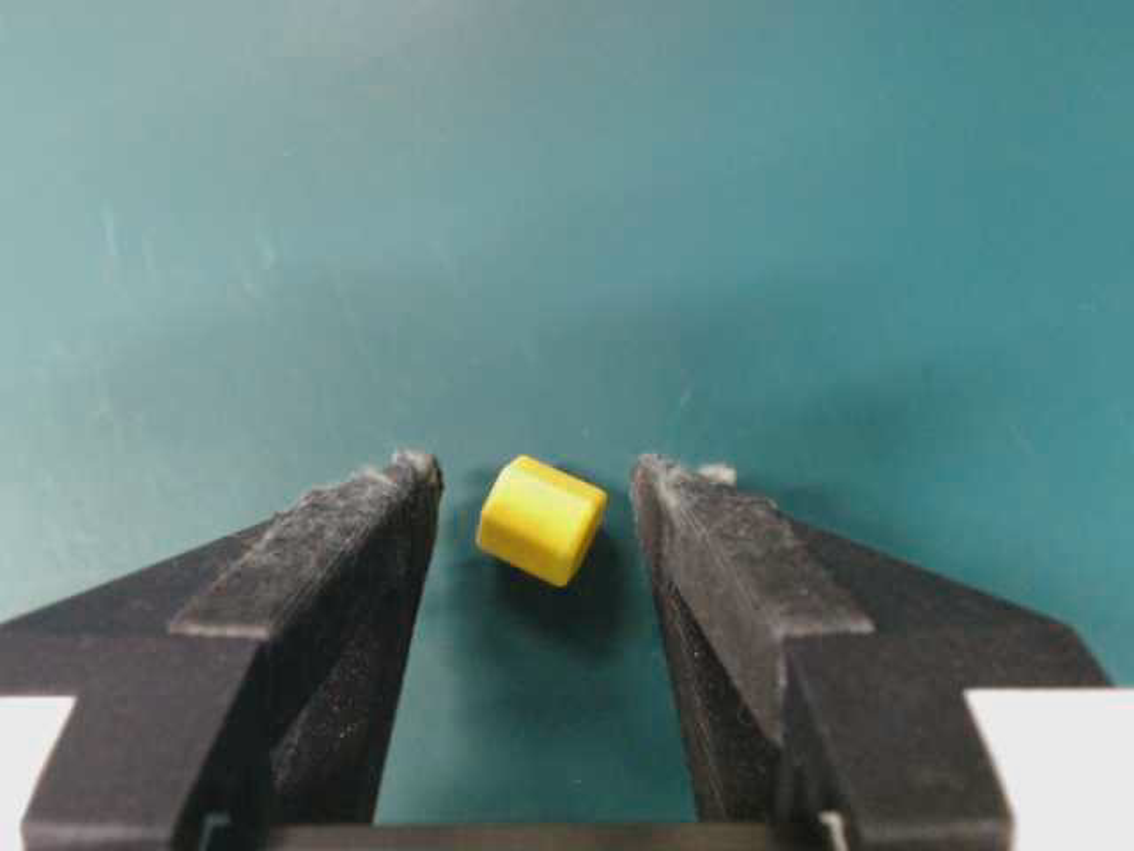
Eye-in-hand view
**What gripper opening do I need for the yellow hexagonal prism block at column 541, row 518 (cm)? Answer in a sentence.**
Edge to edge, the yellow hexagonal prism block at column 541, row 518 spans 1.7 cm.

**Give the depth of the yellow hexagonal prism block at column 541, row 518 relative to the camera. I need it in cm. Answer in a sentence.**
The yellow hexagonal prism block at column 541, row 518 sits 16.2 cm from the camera.

